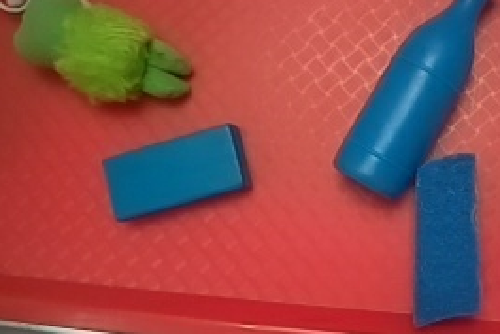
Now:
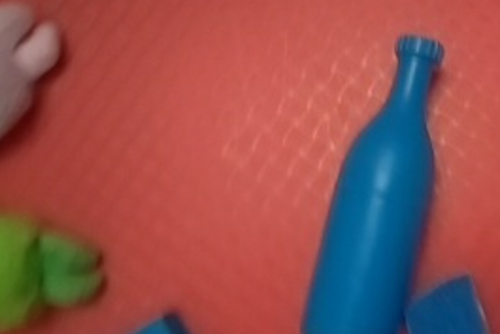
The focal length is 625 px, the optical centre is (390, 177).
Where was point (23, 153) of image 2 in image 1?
out of view
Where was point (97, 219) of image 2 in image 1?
[198, 42]
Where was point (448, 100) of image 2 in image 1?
[495, 26]
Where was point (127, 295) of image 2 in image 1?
[205, 106]
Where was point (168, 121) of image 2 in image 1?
out of view
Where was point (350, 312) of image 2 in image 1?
[376, 155]
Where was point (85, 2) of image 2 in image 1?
out of view
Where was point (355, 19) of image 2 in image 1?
out of view
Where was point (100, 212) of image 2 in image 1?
[202, 37]
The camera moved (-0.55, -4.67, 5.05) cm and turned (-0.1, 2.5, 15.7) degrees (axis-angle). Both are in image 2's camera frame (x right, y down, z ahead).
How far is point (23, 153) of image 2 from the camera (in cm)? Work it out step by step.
Same point in image 1: out of view, so can't triangulate
Depth by eye ≈ 21.3 cm
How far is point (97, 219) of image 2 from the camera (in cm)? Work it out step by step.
Same point in image 1: (198, 42)
Lens distortion: too large to triangulate
Depth by eye ≈ 21.1 cm
